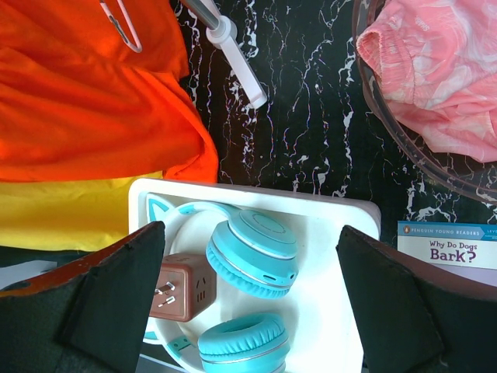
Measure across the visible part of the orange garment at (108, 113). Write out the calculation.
Real size ≈ 23.6 cm
Edges: (108, 21), (108, 178)
Size in pixels = 178 - 21 = 157 px
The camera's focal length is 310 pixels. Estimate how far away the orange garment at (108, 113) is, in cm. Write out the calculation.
Distance from the camera = focal length * real size / size in pixels = 310 * 23.6 / 157 = 46.6 cm
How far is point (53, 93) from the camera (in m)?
0.387
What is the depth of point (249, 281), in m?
0.248
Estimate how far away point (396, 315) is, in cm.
8.8
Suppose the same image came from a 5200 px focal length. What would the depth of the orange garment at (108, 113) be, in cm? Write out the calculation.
Distance from the camera = focal length * real size / size in pixels = 5200 * 23.6 / 157 = 781.7 cm
